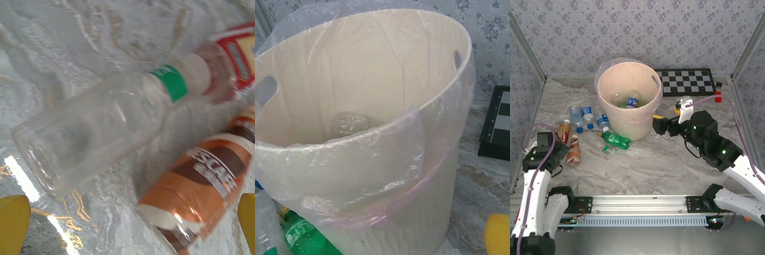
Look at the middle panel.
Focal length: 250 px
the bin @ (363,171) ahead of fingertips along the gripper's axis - 0.081 m
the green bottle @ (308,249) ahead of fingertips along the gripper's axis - 0.197 m
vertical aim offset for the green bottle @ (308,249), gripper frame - 0.247 m down
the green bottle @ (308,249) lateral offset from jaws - 0.074 m to the left
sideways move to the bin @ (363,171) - 0.003 m to the right
